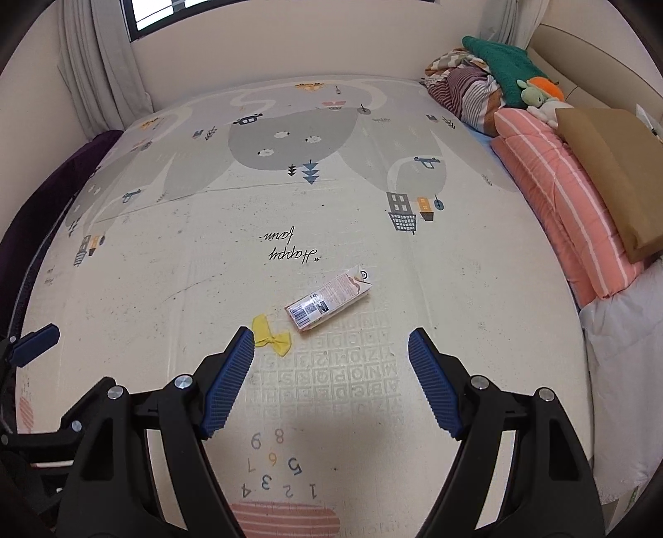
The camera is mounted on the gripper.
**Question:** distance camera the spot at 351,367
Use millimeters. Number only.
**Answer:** 330

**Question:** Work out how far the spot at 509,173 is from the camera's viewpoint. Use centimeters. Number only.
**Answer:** 56.7

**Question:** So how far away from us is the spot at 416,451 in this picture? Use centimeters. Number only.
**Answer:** 26.4

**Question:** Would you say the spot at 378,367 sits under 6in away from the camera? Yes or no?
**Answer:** No

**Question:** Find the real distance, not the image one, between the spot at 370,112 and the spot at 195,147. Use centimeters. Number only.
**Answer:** 55.8

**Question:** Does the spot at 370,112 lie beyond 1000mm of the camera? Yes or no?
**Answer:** No

